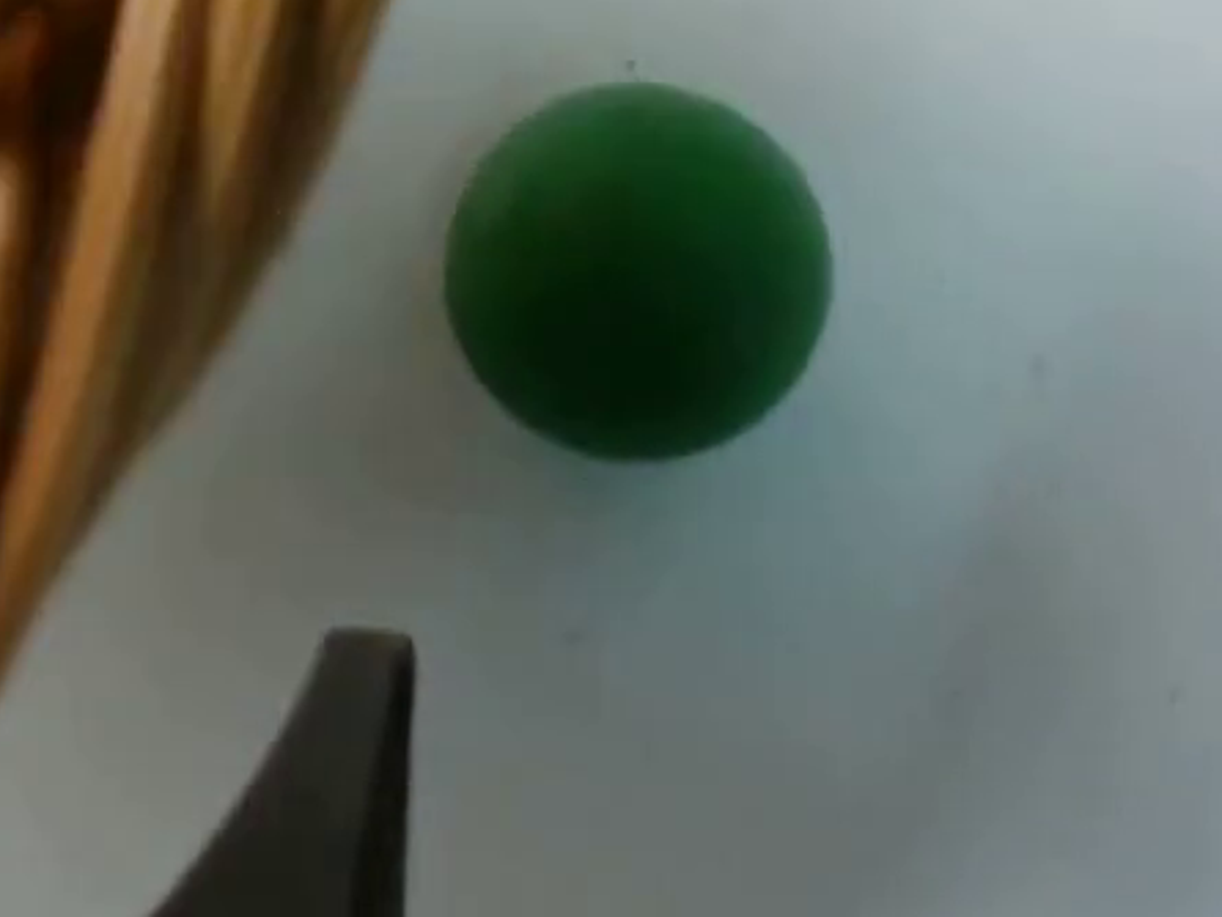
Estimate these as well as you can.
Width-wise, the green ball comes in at 44 mm.
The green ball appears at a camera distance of 183 mm.
